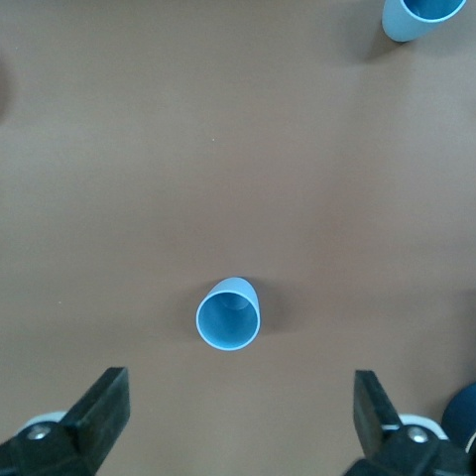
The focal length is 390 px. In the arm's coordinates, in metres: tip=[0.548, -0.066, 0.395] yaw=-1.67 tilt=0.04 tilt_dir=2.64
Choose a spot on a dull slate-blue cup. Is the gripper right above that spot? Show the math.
Dull slate-blue cup: pixel (228, 313)
Going straight down, the gripper lands at: (263, 240)
Offset right in the picture ≈ -0.052 m
Offset up in the picture ≈ -0.104 m
Picture right, in the arm's axes = (cos(yaw), sin(yaw)) = (cos(-1.67), sin(-1.67)) = (-0.099, -0.995)
Picture up, in the arm's axes = (-sin(yaw), cos(yaw)) = (0.995, -0.099)
Move = offset right × picture right + offset up × picture up = -0.052 × (-0.099, -0.995) + (-0.104) × (0.995, -0.099) = (-0.098, 0.062) m
Goal = tip + move = (0.548, -0.066) + (-0.098, 0.062) = (0.450, -0.004) m
Distance to move = √((-0.098)² + 0.062²) = 0.116 m
Lined up (within 0.02 m)? 0.116 ≥ 0.02, so no
